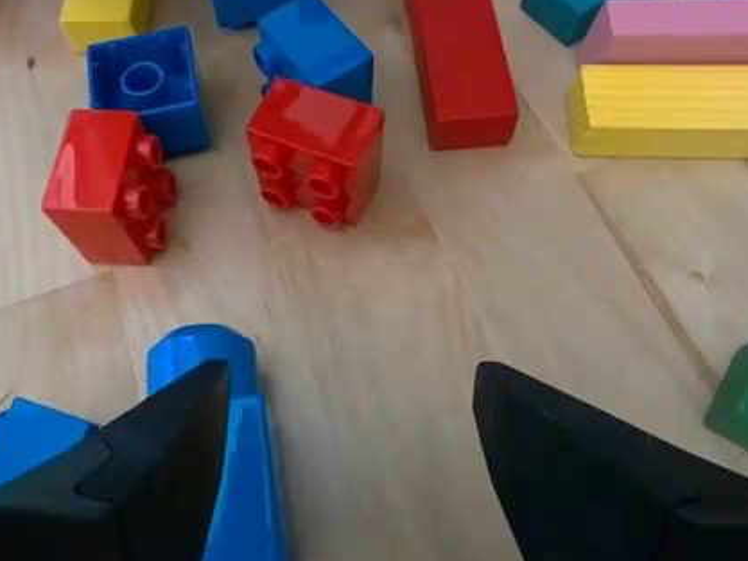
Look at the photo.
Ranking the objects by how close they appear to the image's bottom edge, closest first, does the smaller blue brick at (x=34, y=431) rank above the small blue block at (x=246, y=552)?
No.

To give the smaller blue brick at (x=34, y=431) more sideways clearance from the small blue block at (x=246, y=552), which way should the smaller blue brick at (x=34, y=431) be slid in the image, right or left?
Left.

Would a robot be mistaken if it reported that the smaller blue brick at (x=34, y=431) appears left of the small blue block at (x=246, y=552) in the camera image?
No.

